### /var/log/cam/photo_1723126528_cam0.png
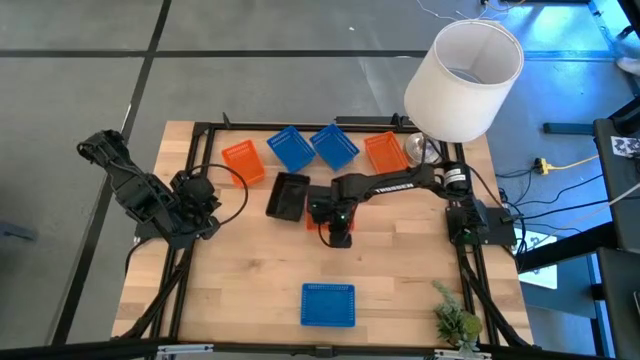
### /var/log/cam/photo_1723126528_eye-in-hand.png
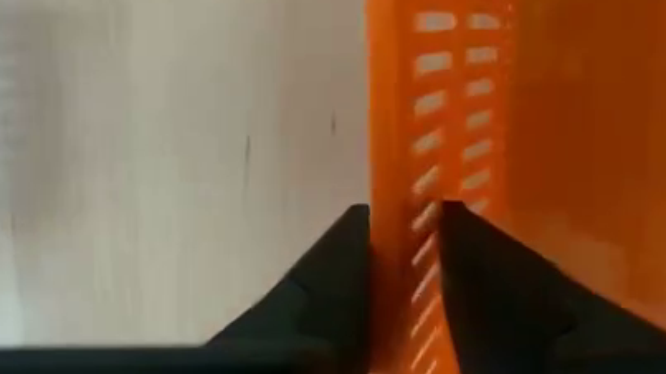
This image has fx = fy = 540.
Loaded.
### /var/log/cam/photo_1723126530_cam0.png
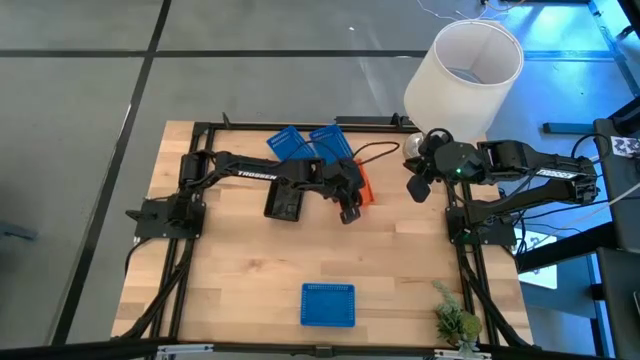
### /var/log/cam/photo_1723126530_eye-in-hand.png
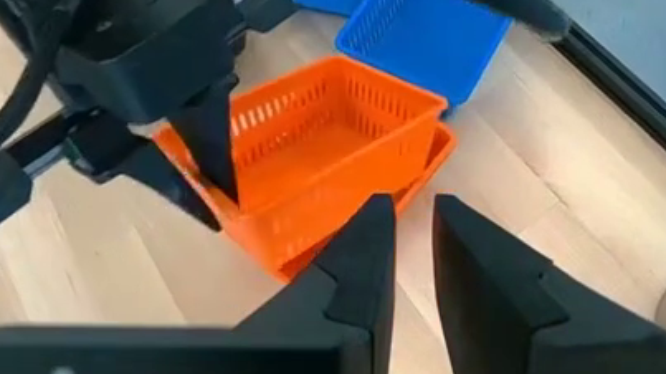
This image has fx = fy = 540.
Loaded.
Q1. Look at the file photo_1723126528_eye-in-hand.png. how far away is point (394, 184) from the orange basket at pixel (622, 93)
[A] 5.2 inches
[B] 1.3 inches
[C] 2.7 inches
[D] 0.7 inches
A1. C

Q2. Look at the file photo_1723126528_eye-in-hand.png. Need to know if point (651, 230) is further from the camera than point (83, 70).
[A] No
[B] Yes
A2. A

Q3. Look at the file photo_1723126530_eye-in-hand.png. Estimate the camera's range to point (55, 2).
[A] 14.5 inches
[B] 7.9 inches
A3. B

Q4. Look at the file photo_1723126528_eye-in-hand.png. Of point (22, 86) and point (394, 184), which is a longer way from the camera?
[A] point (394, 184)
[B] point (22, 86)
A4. B

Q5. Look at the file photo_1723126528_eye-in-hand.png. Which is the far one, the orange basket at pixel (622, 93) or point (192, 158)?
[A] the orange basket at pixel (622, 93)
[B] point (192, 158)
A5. B

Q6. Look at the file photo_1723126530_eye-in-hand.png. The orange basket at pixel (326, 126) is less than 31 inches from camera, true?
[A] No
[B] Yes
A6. B

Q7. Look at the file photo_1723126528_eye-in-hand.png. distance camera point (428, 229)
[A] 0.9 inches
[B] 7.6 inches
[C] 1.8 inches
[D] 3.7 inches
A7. D

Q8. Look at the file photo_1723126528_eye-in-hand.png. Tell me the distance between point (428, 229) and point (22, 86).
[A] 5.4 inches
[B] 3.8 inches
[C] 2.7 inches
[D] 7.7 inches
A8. A

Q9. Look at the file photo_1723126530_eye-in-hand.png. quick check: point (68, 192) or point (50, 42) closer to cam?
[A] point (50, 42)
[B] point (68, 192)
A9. A

